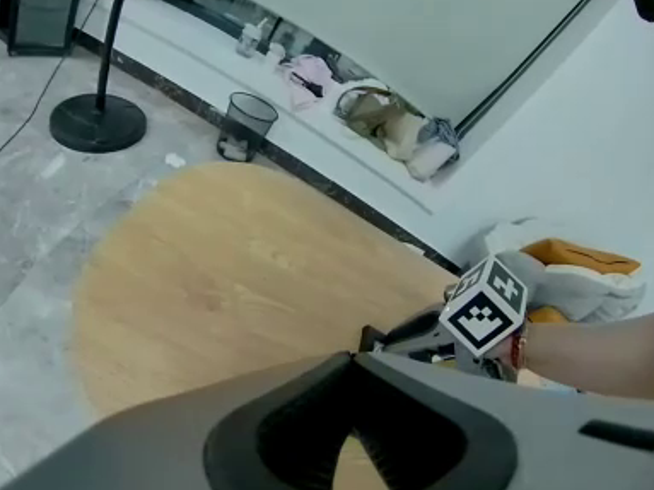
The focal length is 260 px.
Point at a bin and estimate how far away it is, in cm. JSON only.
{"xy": [245, 127], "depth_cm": 105.6}
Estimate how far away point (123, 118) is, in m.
0.824
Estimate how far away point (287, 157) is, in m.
1.287
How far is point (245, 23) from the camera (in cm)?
107.4
